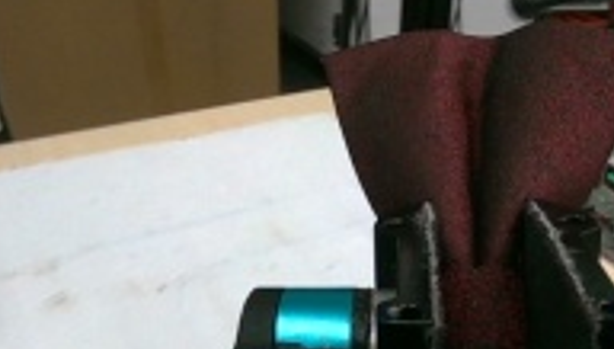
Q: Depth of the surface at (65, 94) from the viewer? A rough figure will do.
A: 190 cm
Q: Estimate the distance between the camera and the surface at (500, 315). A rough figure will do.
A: 10 cm
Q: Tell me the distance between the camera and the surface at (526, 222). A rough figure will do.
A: 11 cm
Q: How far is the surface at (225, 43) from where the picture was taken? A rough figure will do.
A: 201 cm
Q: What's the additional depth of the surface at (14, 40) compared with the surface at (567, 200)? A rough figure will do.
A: 169 cm
